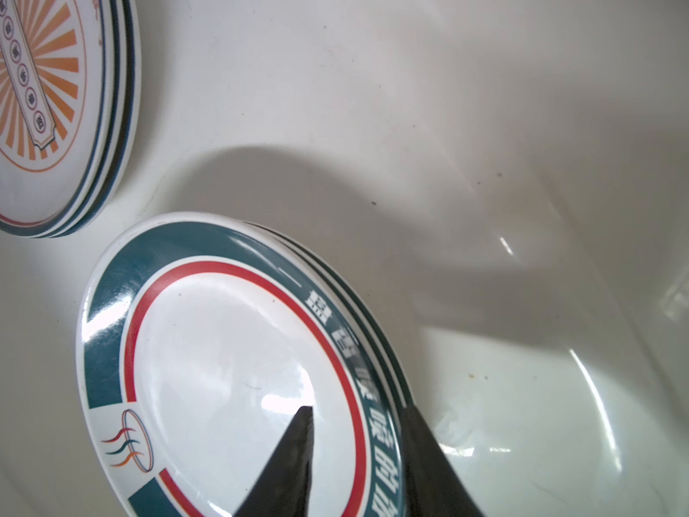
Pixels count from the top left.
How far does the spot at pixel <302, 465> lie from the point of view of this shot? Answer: 7.5 centimetres
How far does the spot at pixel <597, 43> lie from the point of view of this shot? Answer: 8.4 centimetres
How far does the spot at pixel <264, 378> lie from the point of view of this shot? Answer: 14.4 centimetres
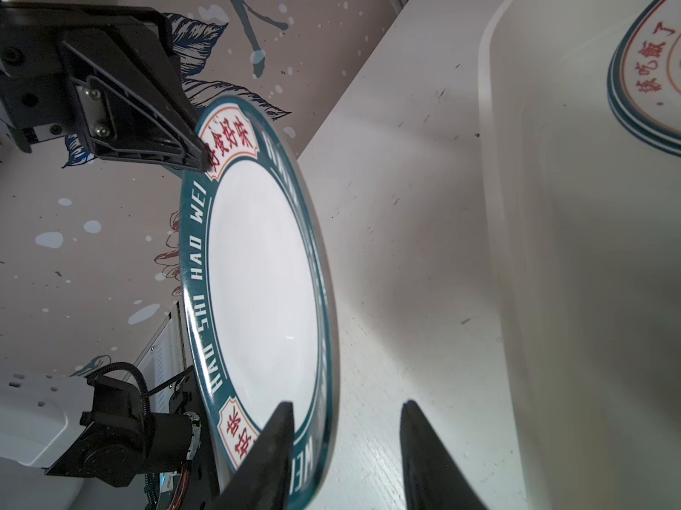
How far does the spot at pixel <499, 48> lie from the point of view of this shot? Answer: 22.4 centimetres
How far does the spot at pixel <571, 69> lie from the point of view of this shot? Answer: 25.5 centimetres
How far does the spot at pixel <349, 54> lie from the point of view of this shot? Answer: 58.5 centimetres
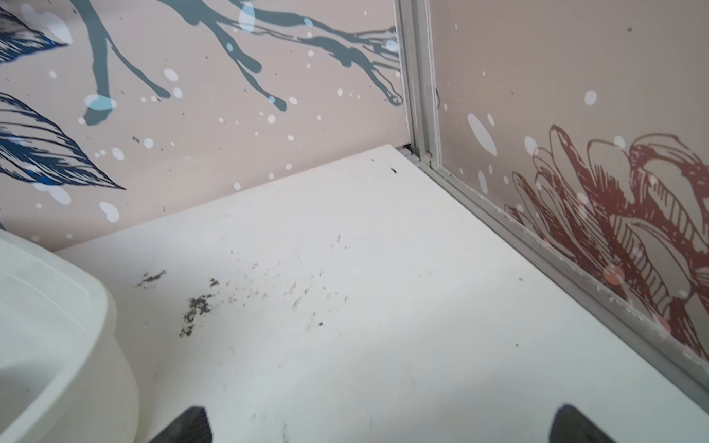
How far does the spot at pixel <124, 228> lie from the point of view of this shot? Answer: 50.6 centimetres
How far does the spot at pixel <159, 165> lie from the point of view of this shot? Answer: 49.1 centimetres
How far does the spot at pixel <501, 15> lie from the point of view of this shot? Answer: 31.4 centimetres
